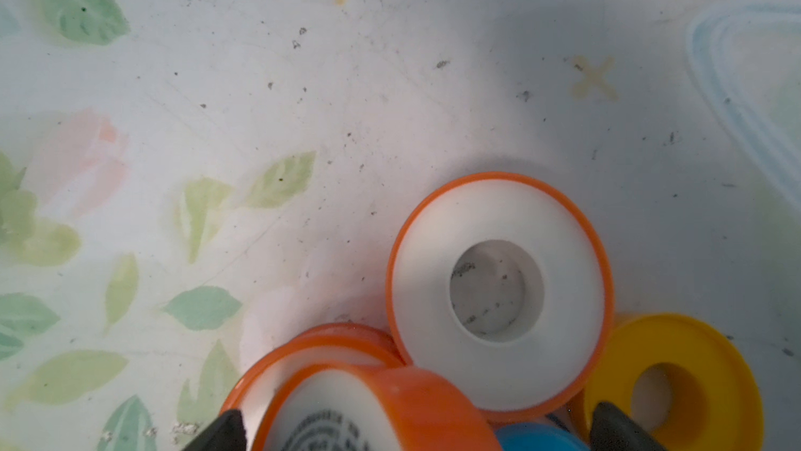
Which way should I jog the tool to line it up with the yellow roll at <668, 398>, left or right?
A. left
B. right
B
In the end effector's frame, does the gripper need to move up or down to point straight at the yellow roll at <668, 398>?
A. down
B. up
A
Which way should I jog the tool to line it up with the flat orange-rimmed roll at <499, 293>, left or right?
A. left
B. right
B
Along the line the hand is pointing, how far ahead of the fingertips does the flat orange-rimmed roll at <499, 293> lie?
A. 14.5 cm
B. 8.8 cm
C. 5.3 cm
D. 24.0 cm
C
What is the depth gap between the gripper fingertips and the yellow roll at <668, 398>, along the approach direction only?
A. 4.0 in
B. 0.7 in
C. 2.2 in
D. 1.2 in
D
